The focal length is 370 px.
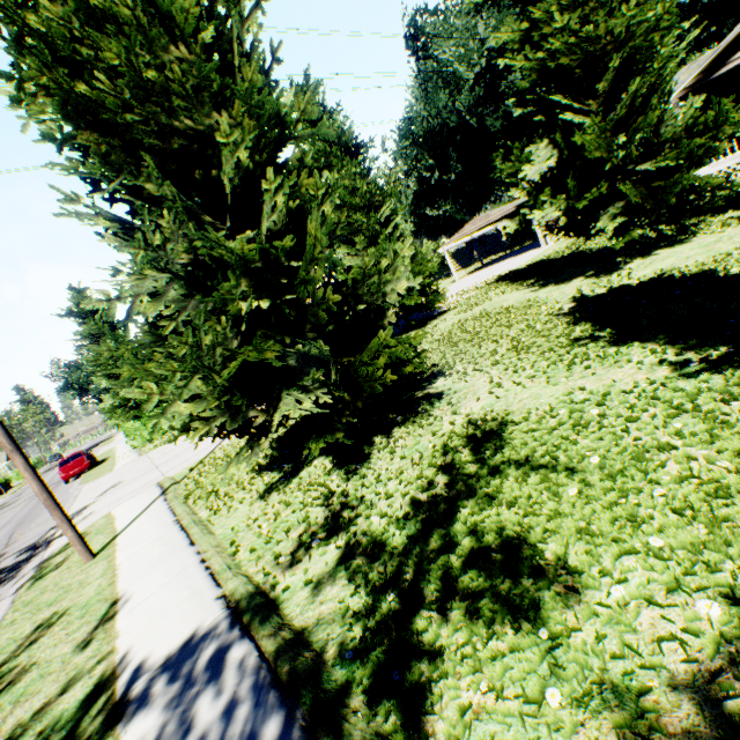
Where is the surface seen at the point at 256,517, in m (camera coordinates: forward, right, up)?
(6.04, -1.86, -2.41)

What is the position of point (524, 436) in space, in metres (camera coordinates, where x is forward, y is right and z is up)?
(4.75, 1.98, -0.85)

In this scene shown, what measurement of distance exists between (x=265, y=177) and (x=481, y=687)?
635 centimetres

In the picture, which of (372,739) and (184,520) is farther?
(184,520)

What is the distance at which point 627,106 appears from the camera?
9.72 m

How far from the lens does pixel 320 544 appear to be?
14.9ft

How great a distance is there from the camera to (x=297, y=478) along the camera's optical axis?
7.01m

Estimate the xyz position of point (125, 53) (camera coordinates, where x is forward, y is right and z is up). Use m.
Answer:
(4.52, -2.98, 3.86)

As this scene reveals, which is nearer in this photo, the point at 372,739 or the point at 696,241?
the point at 372,739

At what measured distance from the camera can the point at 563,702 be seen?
206 centimetres

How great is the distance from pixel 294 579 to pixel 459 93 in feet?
157

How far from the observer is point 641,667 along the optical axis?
204 cm

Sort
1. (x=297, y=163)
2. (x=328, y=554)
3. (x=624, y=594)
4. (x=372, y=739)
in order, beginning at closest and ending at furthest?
1. (x=372, y=739)
2. (x=624, y=594)
3. (x=328, y=554)
4. (x=297, y=163)

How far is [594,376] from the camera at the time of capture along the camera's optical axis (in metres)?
5.45

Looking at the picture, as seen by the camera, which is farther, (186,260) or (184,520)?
(184,520)

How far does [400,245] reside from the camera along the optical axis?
602cm

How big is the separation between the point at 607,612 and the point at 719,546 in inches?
33.0

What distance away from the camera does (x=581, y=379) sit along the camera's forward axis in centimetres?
555

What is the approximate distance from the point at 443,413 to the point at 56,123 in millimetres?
7430

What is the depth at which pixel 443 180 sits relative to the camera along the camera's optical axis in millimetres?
45031

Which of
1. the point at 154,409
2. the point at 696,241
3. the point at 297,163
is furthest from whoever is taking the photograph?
the point at 154,409

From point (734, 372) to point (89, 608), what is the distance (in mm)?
9019

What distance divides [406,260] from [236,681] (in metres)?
5.94
